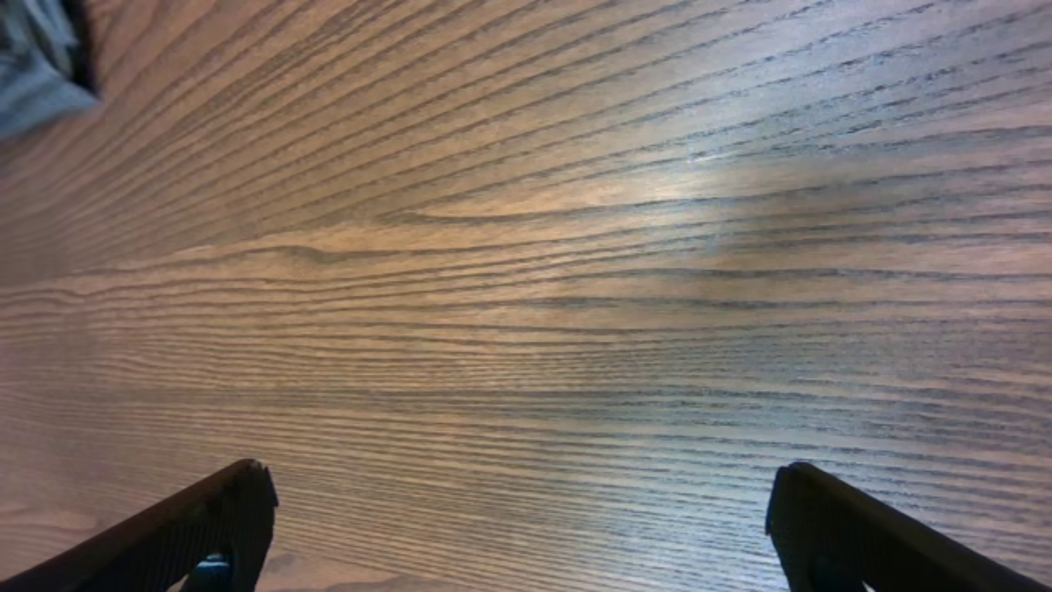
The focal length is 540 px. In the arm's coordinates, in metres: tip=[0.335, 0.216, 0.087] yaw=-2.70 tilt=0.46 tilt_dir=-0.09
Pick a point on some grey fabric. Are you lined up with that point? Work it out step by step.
Grey fabric: pixel (41, 96)
Going straight down, the gripper lands at: (632, 345)
Offset right in the picture ≈ -0.330 m
Offset up in the picture ≈ 0.098 m
Picture right, in the arm's axes = (cos(yaw), sin(yaw)) = (cos(-2.70), sin(-2.70)) = (-0.904, -0.427)
Picture up, in the arm's axes = (-sin(yaw), cos(yaw)) = (0.427, -0.904)
Move = offset right × picture right + offset up × picture up = -0.330 × (-0.904, -0.427) + 0.098 × (0.427, -0.904) = (0.340, 0.052) m
Target = tip + move = (0.335, 0.216) + (0.340, 0.052) = (0.675, 0.268) m
Length of the move = √(0.340² + 0.052²) = 0.344 m
Lined up (within 0.02 m)? 0.344 ≥ 0.02, so no
